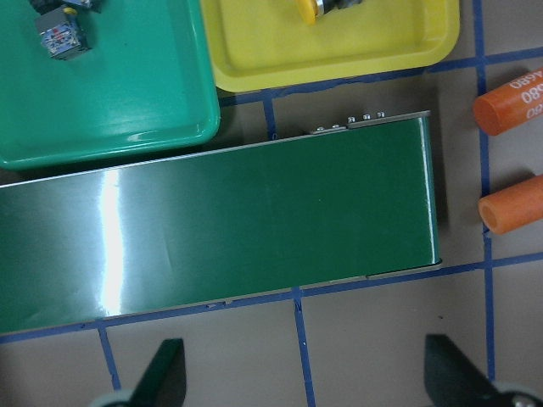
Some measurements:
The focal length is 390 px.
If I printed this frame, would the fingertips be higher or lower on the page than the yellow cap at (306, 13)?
Lower.
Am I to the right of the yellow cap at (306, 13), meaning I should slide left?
No.
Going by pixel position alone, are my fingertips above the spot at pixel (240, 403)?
Yes.
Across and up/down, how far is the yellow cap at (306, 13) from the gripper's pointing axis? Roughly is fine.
Right by 2cm, up by 22cm.
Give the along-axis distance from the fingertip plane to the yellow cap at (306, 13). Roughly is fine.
26cm.
